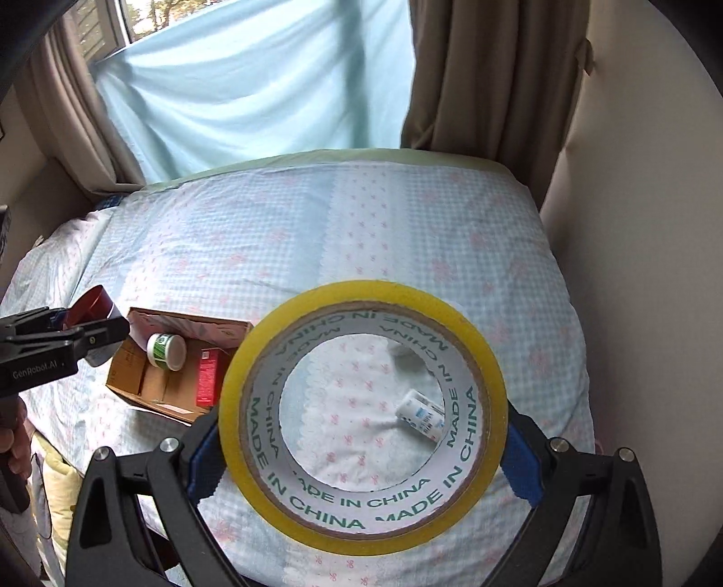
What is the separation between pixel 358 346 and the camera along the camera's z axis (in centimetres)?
46.1

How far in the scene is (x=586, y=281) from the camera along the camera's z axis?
1.830ft

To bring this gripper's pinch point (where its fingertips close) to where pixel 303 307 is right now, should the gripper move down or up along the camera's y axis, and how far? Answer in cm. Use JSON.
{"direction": "up", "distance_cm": 3.7}

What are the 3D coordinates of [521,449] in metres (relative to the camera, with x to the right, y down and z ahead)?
(0.053, 0.046, 0.072)

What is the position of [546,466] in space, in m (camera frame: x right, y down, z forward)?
(0.055, 0.047, 0.059)

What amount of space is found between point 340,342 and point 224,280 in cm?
29.4

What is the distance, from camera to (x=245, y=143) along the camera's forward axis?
899 mm

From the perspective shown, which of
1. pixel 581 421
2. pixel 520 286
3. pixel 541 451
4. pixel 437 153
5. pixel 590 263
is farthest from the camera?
pixel 437 153

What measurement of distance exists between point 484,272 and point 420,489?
487mm

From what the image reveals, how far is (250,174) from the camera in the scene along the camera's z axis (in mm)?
708

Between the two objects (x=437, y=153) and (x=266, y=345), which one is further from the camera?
(x=437, y=153)

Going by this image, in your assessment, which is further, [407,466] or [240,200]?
[240,200]

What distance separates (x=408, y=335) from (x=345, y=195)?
1.964 feet

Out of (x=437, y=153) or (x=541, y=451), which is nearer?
(x=541, y=451)

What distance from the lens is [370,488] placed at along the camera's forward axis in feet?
1.139

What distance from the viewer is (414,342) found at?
10.4 centimetres

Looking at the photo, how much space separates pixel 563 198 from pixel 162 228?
1.223 meters

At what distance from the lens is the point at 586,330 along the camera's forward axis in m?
0.555

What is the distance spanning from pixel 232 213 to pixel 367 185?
0.357m

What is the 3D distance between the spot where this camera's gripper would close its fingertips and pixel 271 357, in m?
0.056

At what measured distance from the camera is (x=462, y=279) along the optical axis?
19.60 inches

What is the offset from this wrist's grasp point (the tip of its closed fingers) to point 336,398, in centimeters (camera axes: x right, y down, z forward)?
(-4.2, 10.6, 29.3)

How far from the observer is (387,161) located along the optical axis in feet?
2.211

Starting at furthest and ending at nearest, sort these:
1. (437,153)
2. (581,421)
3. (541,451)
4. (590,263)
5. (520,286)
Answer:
(437,153), (590,263), (520,286), (581,421), (541,451)

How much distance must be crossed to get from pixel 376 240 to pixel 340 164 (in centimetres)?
29.9

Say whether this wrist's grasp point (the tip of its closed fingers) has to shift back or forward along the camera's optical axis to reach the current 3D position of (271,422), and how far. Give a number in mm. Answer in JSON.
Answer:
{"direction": "back", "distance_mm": 31}

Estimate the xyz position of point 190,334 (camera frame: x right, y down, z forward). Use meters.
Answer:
(-0.329, 0.048, 0.458)
